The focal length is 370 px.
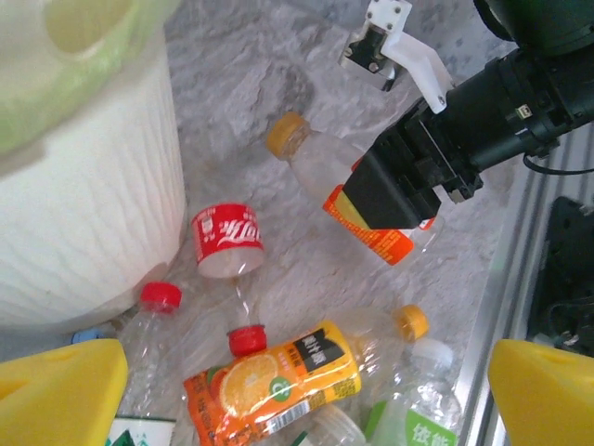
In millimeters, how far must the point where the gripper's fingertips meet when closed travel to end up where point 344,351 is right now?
194

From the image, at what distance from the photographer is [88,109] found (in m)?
0.15

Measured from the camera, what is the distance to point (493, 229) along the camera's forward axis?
42.8 centimetres

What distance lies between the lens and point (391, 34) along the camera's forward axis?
0.706 ft

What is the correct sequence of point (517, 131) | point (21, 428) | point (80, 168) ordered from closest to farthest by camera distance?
point (21, 428), point (80, 168), point (517, 131)

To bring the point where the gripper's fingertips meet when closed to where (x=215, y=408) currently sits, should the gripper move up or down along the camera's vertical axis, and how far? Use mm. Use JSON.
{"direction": "down", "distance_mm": 89}

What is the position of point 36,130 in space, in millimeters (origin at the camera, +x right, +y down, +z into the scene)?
(-95, -33, 129)

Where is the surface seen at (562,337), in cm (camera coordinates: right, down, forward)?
(25.9, 11.3, 35.7)

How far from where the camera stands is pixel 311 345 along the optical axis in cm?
27.9

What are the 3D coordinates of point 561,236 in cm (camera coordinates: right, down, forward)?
(30.5, 1.5, 42.3)

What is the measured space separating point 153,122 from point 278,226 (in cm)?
19.9

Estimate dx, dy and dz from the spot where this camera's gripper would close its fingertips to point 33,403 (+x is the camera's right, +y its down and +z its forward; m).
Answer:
(-0.049, -0.003, -0.029)

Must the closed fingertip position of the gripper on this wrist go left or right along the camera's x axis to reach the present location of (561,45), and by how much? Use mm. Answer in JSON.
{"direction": "right", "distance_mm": 116}

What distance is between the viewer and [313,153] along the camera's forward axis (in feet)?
0.96

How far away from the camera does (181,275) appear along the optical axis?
352mm

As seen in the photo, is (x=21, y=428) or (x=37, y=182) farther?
(x=37, y=182)

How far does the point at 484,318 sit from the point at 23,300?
39.4 cm

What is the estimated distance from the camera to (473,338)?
359 millimetres

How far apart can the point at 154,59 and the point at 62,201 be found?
0.284 ft

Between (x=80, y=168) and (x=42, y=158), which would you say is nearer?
(x=42, y=158)

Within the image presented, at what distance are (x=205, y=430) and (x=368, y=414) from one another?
13.6 centimetres

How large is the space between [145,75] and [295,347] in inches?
8.22

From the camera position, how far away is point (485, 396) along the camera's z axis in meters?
0.33

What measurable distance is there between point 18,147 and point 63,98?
0.087ft

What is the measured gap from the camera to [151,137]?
21.9cm

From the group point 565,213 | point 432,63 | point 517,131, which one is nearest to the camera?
point 517,131

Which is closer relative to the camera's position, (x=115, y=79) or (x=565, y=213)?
(x=115, y=79)
